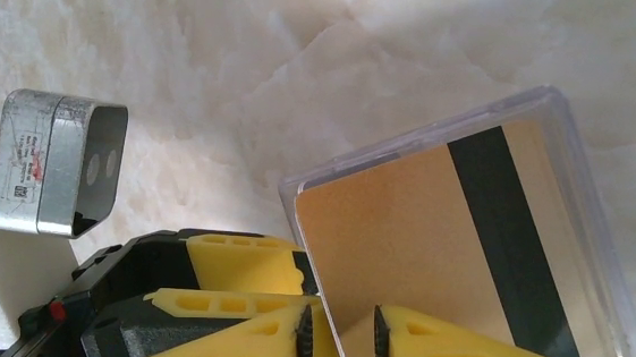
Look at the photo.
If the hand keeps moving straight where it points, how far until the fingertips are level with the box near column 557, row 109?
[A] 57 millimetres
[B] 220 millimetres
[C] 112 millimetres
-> [A] 57 millimetres
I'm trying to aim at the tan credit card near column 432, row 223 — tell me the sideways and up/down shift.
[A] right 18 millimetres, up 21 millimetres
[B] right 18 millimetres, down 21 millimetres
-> [A] right 18 millimetres, up 21 millimetres
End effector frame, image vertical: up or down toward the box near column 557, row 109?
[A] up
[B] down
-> [A] up
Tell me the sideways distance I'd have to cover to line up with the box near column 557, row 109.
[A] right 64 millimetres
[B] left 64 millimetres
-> [A] right 64 millimetres
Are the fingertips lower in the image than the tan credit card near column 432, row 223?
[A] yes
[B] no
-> [A] yes
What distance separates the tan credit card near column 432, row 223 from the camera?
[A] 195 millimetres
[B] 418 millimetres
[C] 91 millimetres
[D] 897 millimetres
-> [C] 91 millimetres
